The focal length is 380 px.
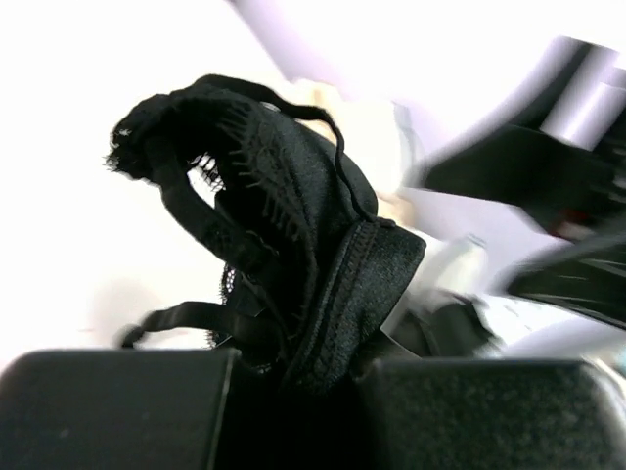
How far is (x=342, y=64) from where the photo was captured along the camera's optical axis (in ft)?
2.53

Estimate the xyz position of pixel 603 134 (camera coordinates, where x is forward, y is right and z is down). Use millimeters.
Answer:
(212, 159, -57)

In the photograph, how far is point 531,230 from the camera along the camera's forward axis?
695mm

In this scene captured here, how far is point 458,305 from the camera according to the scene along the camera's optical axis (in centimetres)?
49.5

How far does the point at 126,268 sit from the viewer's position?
1.222ft

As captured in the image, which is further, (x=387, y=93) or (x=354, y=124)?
(x=387, y=93)

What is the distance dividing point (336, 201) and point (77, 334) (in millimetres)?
313

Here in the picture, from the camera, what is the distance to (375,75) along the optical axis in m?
0.74

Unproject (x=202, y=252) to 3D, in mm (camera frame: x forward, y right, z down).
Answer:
(441, -133, 17)

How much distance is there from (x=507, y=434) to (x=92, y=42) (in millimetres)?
605

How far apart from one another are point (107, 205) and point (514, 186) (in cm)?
37.2

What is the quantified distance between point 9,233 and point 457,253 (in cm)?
56.0

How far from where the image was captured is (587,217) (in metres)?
0.21

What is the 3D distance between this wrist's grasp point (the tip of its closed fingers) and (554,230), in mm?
162

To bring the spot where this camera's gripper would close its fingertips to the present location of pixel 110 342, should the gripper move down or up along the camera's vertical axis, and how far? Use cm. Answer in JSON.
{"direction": "down", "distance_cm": 7.3}

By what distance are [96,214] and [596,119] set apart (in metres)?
0.41

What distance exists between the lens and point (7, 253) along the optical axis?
312 millimetres

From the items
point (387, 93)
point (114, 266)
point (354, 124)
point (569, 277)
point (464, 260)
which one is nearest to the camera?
point (569, 277)

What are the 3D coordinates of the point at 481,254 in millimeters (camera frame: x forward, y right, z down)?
(637, 272, 28)

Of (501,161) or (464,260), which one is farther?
(464,260)

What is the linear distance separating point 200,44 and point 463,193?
0.57m

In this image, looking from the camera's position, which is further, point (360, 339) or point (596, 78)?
point (596, 78)

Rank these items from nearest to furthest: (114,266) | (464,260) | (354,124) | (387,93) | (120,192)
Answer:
(114,266), (120,192), (464,260), (354,124), (387,93)

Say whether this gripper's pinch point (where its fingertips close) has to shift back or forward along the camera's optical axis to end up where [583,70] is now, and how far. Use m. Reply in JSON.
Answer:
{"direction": "forward", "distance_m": 0.058}

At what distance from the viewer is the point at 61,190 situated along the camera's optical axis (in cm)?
36.7

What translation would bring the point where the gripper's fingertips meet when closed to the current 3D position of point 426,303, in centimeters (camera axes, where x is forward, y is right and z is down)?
(44.9, 17.1, 8.4)

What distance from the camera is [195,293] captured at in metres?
0.41
